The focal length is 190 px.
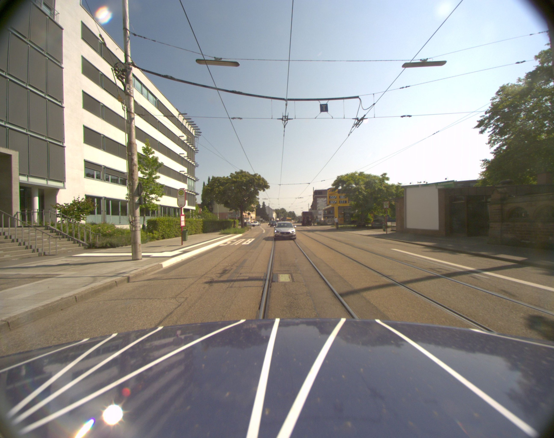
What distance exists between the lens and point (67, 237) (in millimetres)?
10854

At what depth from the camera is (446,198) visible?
13787 millimetres

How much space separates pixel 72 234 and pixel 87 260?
4.47 metres

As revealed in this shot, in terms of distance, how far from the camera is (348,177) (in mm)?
31264

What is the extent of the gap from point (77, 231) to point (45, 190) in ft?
26.7

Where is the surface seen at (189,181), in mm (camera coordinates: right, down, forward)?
(-17317, -7687, 37955)

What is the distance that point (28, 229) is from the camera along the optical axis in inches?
426

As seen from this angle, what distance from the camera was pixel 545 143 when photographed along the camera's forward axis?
16.3 metres

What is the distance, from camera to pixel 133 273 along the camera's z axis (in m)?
6.43

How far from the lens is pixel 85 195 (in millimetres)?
17393

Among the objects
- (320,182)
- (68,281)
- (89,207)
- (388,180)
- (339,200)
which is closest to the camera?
(68,281)

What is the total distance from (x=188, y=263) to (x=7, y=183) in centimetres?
1185

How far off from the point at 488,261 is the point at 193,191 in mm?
41778

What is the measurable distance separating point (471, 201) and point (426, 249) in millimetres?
7348

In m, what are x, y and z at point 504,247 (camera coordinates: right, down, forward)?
(10.69, 1.22, 9.17)

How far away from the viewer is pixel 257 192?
3527cm

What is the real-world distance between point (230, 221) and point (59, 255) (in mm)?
27321

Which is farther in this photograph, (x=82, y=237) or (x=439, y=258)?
(x=82, y=237)

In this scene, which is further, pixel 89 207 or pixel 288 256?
pixel 89 207

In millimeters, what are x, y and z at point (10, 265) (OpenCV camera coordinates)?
(-10306, 1713, 7484)

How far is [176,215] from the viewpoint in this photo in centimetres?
3452

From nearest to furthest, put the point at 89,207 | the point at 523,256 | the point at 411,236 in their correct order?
the point at 523,256, the point at 89,207, the point at 411,236

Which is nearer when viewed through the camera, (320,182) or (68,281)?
(68,281)
